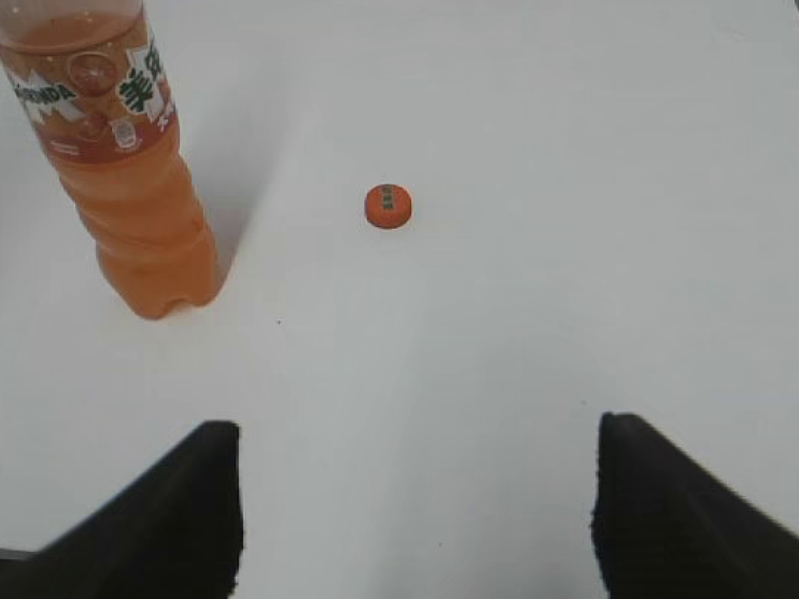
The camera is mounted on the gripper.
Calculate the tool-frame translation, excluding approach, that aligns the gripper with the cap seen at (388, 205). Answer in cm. Move the gripper 1.6 cm left and 4.7 cm down.
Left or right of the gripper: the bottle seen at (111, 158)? Left, as far as I can tell.
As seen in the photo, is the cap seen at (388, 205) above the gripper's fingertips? Yep.
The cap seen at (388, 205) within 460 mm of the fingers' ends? Yep
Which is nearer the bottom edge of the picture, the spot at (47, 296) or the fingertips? The fingertips are closer to the bottom edge than the spot at (47, 296).
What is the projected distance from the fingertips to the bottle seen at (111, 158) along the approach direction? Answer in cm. 22.8 cm more.
